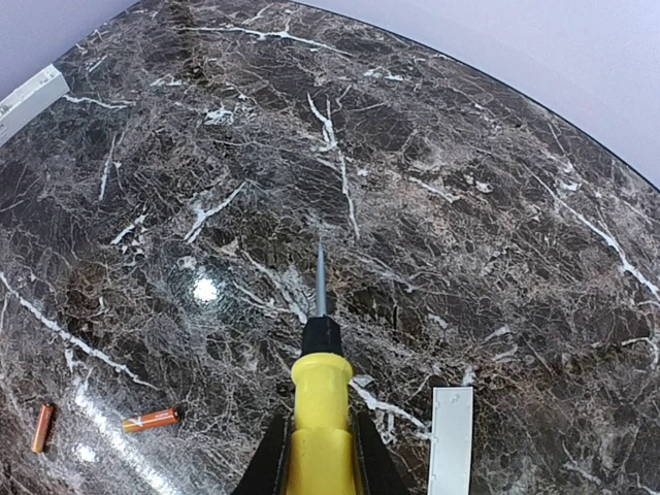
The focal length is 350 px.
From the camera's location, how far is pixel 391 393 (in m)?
0.219

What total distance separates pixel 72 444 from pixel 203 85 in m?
0.373

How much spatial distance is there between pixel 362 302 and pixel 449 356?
73 mm

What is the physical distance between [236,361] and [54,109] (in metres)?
0.420

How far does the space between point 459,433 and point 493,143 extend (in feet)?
0.866

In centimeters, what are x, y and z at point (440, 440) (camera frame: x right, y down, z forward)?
(8.0, 12.7, 20.1)

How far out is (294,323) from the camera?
0.241 metres

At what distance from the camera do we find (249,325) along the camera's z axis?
24.0 centimetres

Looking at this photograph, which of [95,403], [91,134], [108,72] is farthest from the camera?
[108,72]

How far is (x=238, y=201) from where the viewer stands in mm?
284

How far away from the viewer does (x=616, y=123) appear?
1.003ft

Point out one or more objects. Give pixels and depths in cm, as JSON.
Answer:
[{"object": "screwdriver", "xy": [321, 387], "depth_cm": 9.2}, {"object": "marble table", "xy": [495, 186], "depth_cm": 28.9}]

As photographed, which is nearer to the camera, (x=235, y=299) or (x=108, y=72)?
(x=235, y=299)

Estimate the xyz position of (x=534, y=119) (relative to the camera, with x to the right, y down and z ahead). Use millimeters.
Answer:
(241, -145, 329)

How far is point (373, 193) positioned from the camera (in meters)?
0.286

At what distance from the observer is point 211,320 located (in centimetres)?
24.2

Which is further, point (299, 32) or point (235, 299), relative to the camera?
point (299, 32)

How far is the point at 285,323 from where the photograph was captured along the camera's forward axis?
0.791ft
